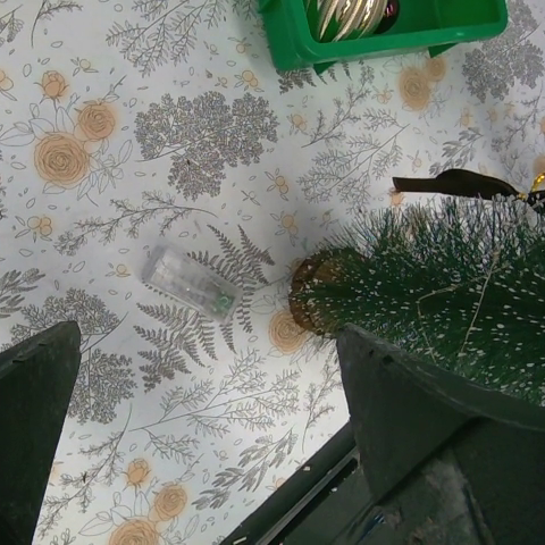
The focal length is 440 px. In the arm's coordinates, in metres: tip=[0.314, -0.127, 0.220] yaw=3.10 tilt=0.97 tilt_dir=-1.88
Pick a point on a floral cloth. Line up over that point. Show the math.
Floral cloth: at (36, 139)
Spot straight below the gripper: (109, 314)
Offset right in the picture ≈ -0.057 m
Offset up in the picture ≈ 0.128 m
Picture right, in the arm's axes = (cos(yaw), sin(yaw)) = (cos(3.10), sin(3.10)) = (-0.999, 0.042)
Picture up, in the arm's axes = (-sin(yaw), cos(yaw)) = (-0.042, -0.999)
Move = offset right × picture right + offset up × picture up = -0.057 × (-0.999, 0.042) + 0.128 × (-0.042, -0.999) = (0.052, -0.130) m
New position = tip + move = (0.314, -0.127) + (0.052, -0.130) = (0.366, -0.257) m
Distance to move = √(0.052² + (-0.130)²) = 0.140 m
Lined up before the move (within 0.02 m)? 0.140 ≥ 0.02, so no
